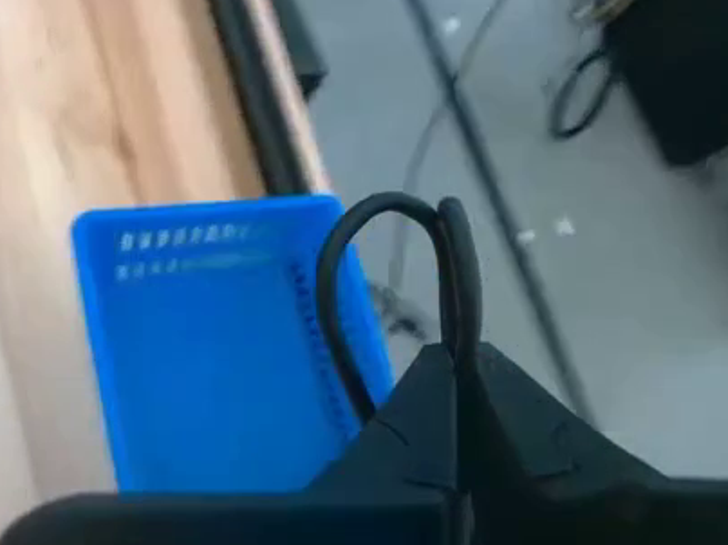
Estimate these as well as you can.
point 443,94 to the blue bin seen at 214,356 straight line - 156 centimeters
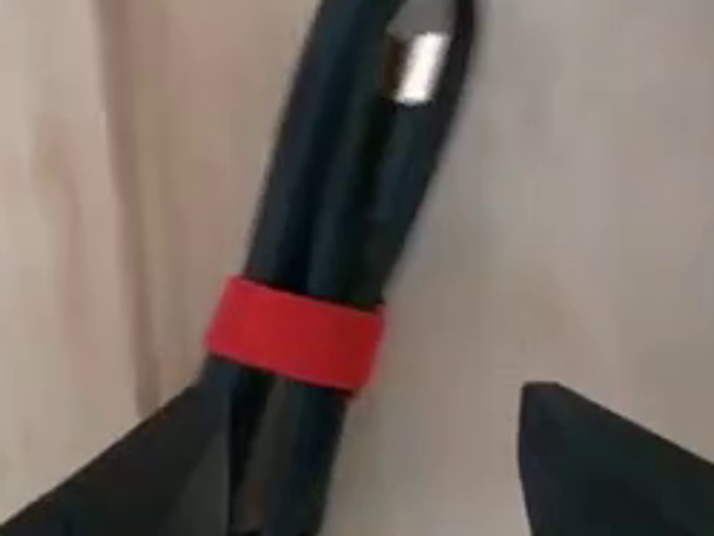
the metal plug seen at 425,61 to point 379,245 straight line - 3 centimeters
